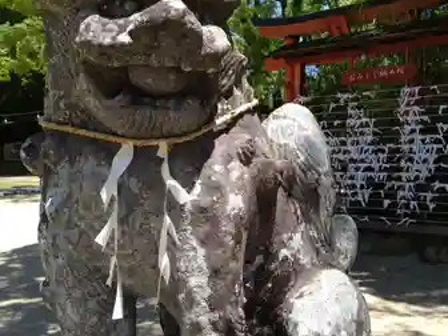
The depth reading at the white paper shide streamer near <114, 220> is 1.50 metres.
